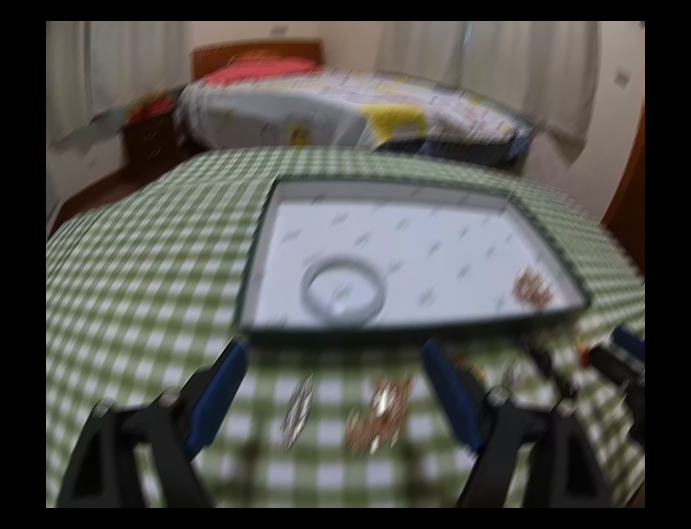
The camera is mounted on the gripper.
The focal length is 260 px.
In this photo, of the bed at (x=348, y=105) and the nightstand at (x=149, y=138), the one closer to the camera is the bed.
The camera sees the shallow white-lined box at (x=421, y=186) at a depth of 13 inches.
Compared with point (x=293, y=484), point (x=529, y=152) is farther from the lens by 47 inches.
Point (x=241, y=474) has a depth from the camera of 4 inches.
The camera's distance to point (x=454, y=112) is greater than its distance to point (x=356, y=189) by 22 inches.
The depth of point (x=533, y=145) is 50 inches.
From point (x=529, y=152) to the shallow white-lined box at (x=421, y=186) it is 64 inches.
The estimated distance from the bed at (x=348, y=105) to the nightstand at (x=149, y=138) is 70 inches.
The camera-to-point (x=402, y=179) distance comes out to 12 inches.
